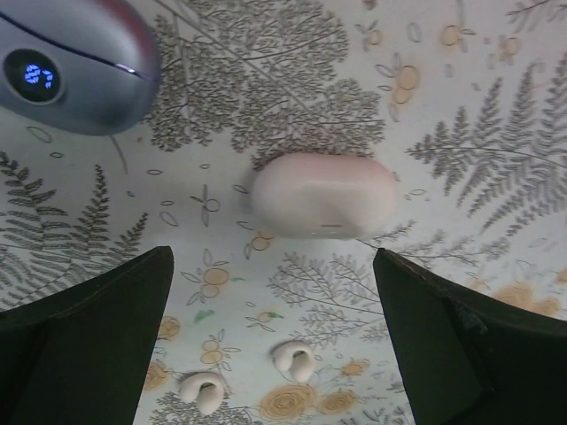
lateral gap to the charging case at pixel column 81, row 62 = 5.6 cm to the left.
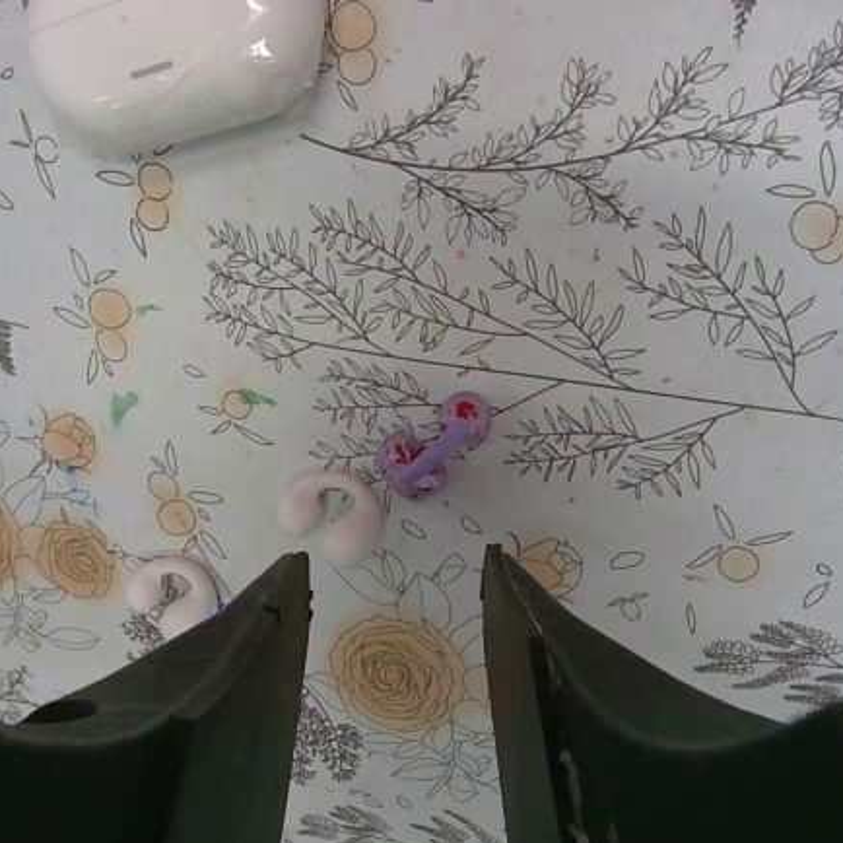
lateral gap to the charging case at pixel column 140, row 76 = 5.3 cm to the left.
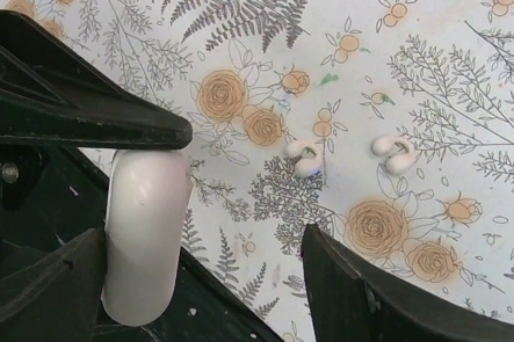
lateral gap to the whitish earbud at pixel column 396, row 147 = 12.6 cm to the right.
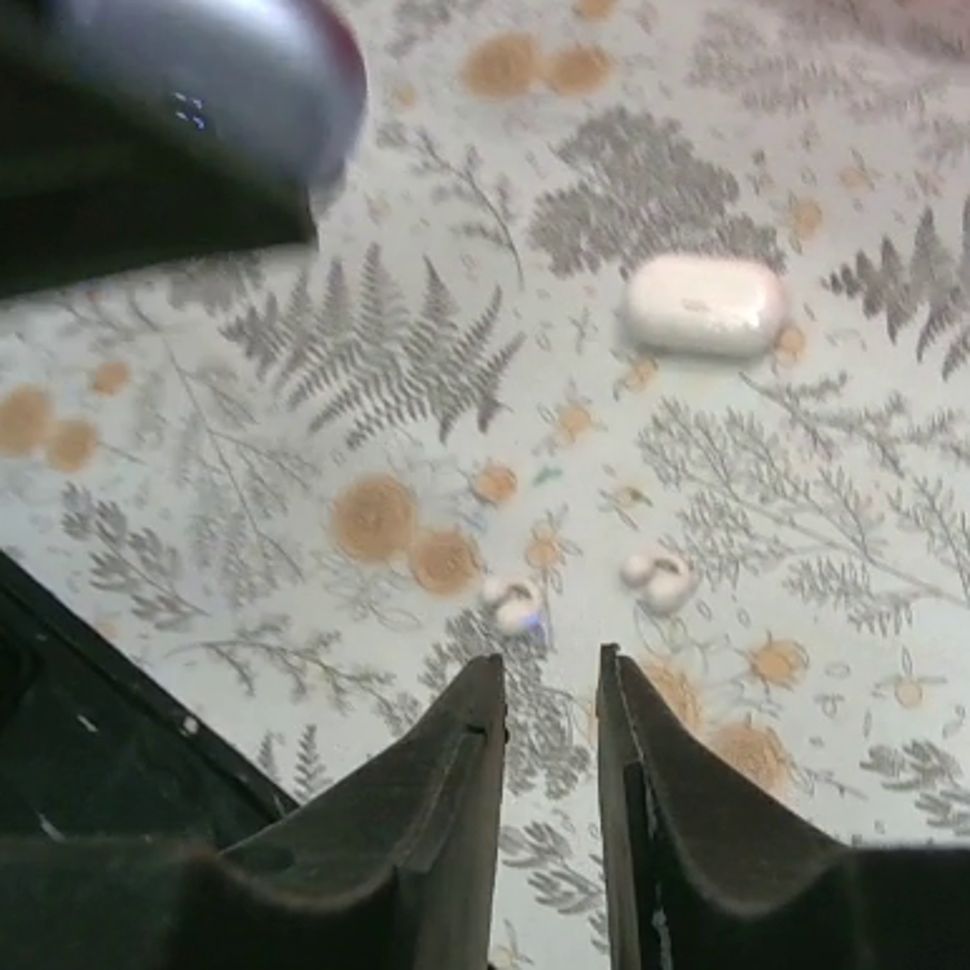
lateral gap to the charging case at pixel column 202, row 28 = 6.8 cm to the left.
